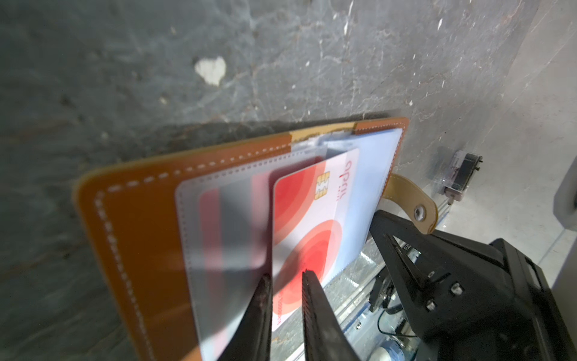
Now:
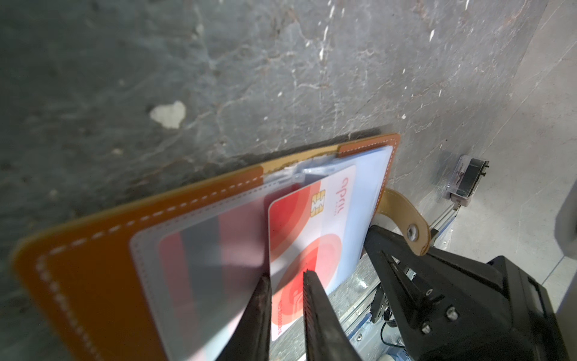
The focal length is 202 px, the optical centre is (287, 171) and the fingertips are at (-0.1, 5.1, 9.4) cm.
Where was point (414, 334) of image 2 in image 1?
[419, 312]
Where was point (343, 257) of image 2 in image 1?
[343, 245]
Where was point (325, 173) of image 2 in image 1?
[344, 148]
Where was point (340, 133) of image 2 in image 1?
[356, 112]
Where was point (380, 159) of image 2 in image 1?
[390, 141]
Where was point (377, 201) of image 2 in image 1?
[384, 185]
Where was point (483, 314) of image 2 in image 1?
[488, 287]
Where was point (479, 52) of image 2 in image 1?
[478, 48]
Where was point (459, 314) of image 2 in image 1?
[463, 289]
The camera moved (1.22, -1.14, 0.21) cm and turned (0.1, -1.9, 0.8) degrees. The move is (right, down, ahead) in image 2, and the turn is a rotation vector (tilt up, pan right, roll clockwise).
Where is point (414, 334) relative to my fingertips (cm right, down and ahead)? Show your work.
Match in image 1: (419, 312)
Lens distortion: small
With the camera's turn undone = (419, 312) rotated by (-0.1, 1.9, -0.8) degrees = (431, 314)
Parallax in y = 314 - 334 = -20 px
Pixels from centre = 314 - 171 = 143 px
Depth = (focal length × move down - pixels from centre × move ahead) / parallax = (202 × (-1.14) - 143 × 0.21) / (-20) = (-230.28 - 30.03) / (-20) = -260.31 / (-20) = 13.0 cm
Right of the camera ≈ 8.2 cm
Down from the camera ≈ 9.9 cm
Offset = (right, down, depth) - fingertips = (8.2, 9.9, 13.0) - (-0.1, 5.1, 9.4) = (8.3, 4.8, 3.6) cm
Would closing now pinch that exact spot? no
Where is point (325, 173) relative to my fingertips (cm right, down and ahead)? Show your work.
Match in image 1: (344, 148)
Lens distortion: small
With the camera's turn undone = (344, 148) rotated by (-0.1, 1.9, -0.8) degrees = (351, 147)
Parallax in x = 351 - 325 = 26 px
Pixels from centre = 351 - 287 = 64 px
Depth = (focal length × move right - pixels from centre × move ahead) / parallax = (202 × 1.22 - 64 × 0.21) / 26 = (246.44 - 13.44) / 26 = 233 / 26 = 9.0 cm
Right of the camera = (x - centre x) × depth / focal length = (325 - 287) × 9.0 / 202 = 1.7 cm
Down from the camera = (y - centre y) × depth / focal length = (173 - 171) × 9.0 / 202 = 0.1 cm
Offset = (right, down, depth) - fingertips = (1.7, 0.1, 9.0) - (-0.1, 5.1, 9.4) = (1.8, -5.0, -0.4) cm
Would closing now pinch that exact spot? no
